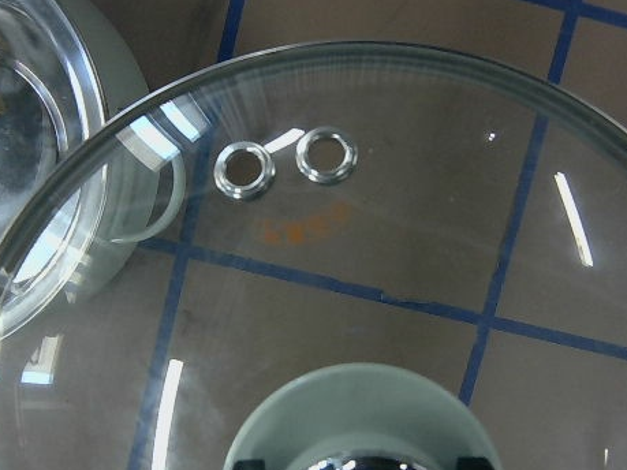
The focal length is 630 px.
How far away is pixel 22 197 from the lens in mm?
418

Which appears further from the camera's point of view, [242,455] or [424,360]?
[424,360]

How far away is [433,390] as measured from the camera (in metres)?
0.151

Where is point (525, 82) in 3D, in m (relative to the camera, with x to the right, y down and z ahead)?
(0.062, -0.044, 0.185)

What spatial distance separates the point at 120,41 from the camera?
0.405 m

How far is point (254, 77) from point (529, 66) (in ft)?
1.093

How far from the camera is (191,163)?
7.97 inches

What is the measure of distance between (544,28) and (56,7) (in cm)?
32.9

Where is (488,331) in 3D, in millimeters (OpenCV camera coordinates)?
(118, 65, 425)

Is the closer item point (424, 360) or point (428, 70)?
point (428, 70)

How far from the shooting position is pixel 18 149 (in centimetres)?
41.5

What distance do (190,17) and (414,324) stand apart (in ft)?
0.874

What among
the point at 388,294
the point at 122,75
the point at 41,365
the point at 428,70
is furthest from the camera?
the point at 388,294

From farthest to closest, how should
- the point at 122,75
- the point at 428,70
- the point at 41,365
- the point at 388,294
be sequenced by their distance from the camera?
the point at 388,294 → the point at 122,75 → the point at 41,365 → the point at 428,70

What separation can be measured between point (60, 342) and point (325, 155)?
0.111 metres

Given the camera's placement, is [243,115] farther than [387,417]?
Yes

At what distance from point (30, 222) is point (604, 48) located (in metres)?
0.423

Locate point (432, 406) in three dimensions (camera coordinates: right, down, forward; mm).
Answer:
(29, 41, 150)

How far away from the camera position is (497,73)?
0.185m

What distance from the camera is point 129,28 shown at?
452 mm

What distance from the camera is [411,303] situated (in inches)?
16.96

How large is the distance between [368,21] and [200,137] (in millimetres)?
296

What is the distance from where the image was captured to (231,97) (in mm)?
192
